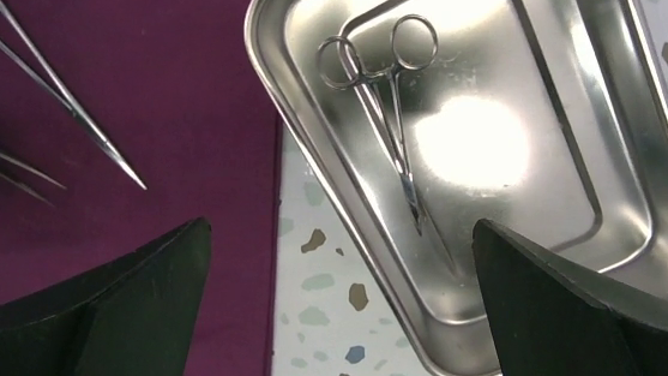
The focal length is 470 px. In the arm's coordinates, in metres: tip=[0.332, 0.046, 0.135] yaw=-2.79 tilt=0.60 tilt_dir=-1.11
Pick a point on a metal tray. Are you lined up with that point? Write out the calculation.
Metal tray: pixel (624, 179)
Spot straight below the gripper: (358, 146)
Error right in the image ≈ 0.149 m
Error up in the image ≈ -0.016 m
Image right, in the arm's axes = (cos(yaw), sin(yaw)) = (cos(-2.79), sin(-2.79)) = (-0.939, -0.344)
Image up, in the arm's axes = (-sin(yaw), cos(yaw)) = (0.344, -0.939)
Move = error right × image right + error up × image up = 0.149 × (-0.939, -0.344) + (-0.016) × (0.344, -0.939) = (-0.145, -0.036) m
Target = tip + move = (0.332, 0.046) + (-0.145, -0.036) = (0.187, 0.010) m
Length of the move = √((-0.145)² + (-0.036)²) = 0.149 m
Lined up (within 0.02 m)? 0.149 ≥ 0.02, so no
